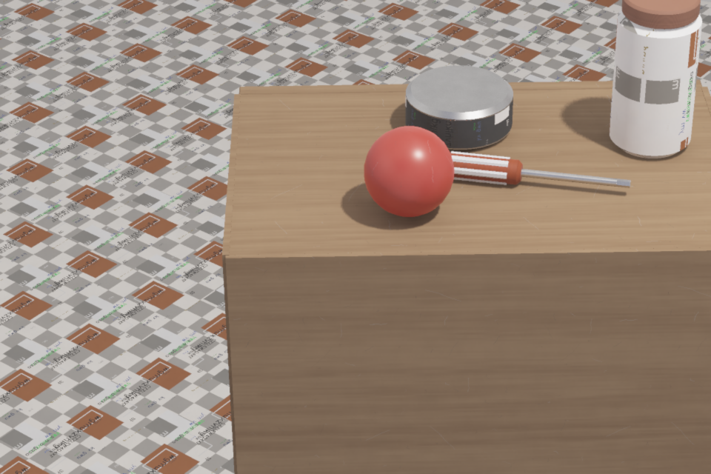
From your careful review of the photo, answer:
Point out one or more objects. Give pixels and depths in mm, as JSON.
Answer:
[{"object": "ball", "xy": [409, 171], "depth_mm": 1412}, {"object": "can", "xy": [461, 106], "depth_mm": 1523}]

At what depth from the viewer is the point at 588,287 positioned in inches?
56.32

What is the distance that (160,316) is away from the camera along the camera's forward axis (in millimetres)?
3815

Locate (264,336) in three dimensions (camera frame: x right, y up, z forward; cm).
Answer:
(-6.8, -7.4, 145.0)

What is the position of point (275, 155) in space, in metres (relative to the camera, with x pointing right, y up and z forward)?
(-0.062, 0.064, 1.533)

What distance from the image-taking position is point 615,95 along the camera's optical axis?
4.959 ft

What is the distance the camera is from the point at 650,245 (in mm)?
1420

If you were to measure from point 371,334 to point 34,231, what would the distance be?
2.711m

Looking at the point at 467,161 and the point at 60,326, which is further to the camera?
the point at 60,326

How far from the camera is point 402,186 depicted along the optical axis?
4.642 feet

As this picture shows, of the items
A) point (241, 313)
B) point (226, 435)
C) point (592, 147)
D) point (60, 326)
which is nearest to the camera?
point (241, 313)

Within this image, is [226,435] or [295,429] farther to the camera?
[226,435]

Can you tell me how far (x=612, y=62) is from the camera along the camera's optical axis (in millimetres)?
4670

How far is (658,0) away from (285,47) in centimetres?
331.8

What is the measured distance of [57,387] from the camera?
11.903 ft

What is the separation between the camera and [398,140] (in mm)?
1422

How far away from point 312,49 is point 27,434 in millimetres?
1543

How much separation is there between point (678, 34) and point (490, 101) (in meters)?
0.158
